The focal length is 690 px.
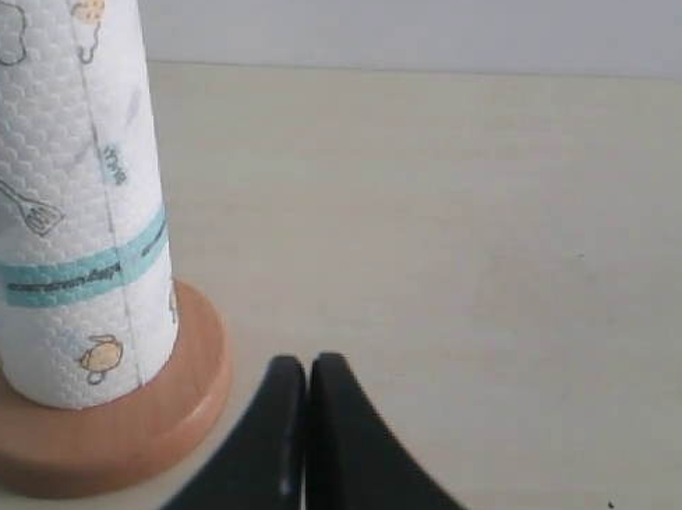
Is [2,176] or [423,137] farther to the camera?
[423,137]

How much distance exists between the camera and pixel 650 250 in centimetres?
45.1

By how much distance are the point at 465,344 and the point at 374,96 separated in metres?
0.309

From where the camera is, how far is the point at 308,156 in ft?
1.722

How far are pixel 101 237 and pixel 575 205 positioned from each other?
13.79 inches

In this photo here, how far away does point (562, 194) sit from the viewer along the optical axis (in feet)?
1.637

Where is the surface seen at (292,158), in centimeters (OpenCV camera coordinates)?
(-3.7, -7.4, 52.2)

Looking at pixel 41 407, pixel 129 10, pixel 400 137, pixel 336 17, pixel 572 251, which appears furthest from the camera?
pixel 336 17

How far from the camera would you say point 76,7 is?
19.2cm

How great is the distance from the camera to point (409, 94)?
0.624 meters

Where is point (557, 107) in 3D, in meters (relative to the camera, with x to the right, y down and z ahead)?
(0.191, -0.131, 0.614)

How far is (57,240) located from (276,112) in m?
0.368

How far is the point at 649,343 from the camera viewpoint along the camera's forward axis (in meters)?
0.384

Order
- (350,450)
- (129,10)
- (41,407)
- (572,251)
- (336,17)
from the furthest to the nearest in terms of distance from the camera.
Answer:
(336,17), (572,251), (41,407), (129,10), (350,450)

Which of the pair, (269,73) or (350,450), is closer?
(350,450)

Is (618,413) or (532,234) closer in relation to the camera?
(618,413)

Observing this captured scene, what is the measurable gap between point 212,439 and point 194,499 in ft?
0.840

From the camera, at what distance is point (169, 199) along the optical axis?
47.0cm

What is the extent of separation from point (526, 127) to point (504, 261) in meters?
0.191

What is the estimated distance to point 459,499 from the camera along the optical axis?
0.990 ft

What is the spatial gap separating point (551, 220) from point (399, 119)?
0.561 ft

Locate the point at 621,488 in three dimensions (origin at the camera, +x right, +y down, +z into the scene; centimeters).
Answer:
(12.1, 10.1, 31.1)

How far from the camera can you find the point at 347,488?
0.078m
